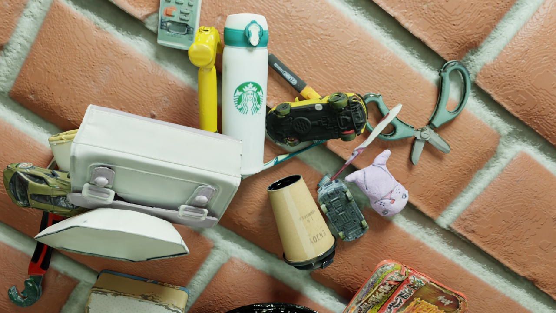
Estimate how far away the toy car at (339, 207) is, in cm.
66.2
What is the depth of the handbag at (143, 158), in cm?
52.6
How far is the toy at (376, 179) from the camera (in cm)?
64.6
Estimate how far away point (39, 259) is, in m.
0.673
